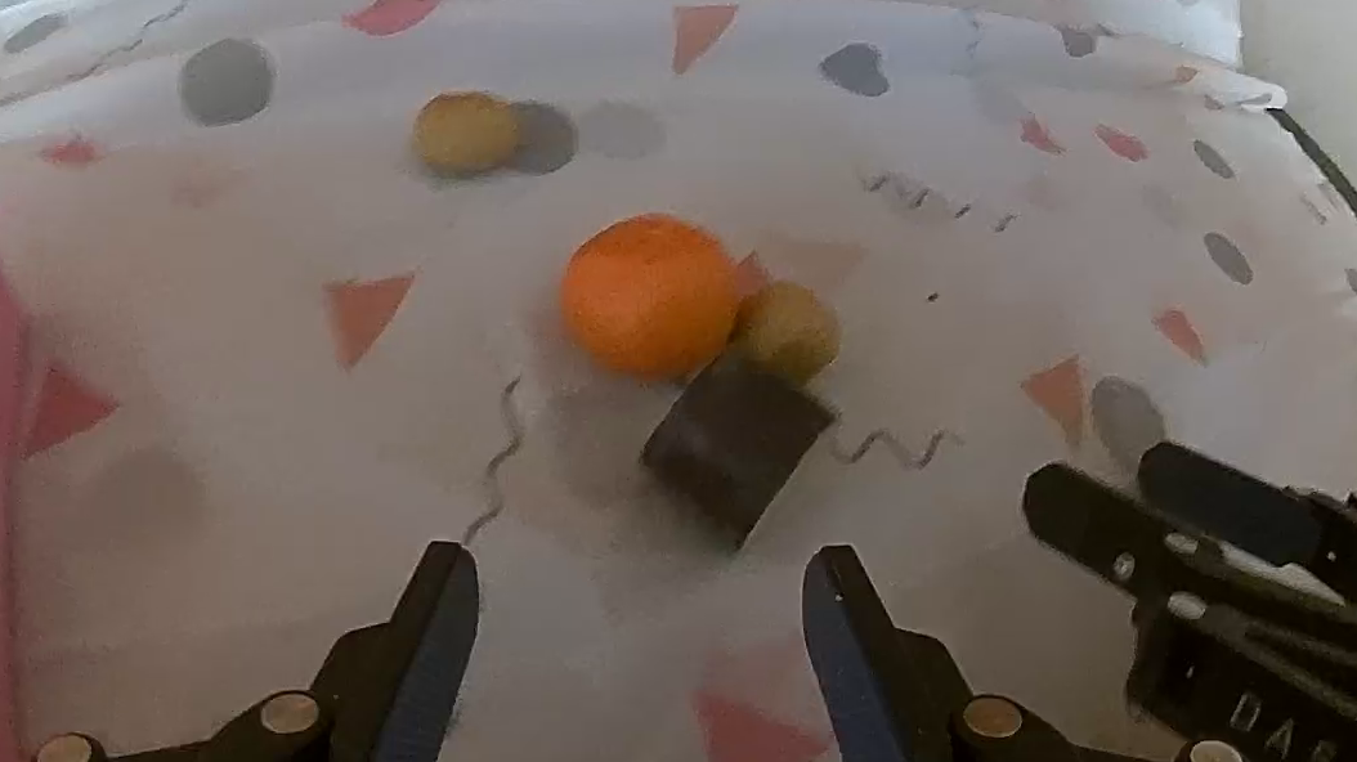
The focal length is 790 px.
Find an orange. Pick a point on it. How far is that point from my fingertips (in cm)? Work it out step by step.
Where the fingertips would meet: pixel (634, 556), depth ~ 13.1 cm
Orange: pixel (646, 294), depth ~ 17.0 cm
Ahead = object depth - fingertip depth = 17.0 - 13.1 = 3.9 cm
Right of the fingertips ~ 0.3 cm
Down from the fingertips ~ -4.7 cm
Straight-line distance = sqrt(ahead**2 + right**2 + down**2) = sqrt(3.9**2 + 0.3**2 + (-4.7)**2) = 6.1 cm
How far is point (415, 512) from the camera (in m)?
0.154
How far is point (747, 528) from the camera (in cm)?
14.7
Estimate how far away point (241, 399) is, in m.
0.162
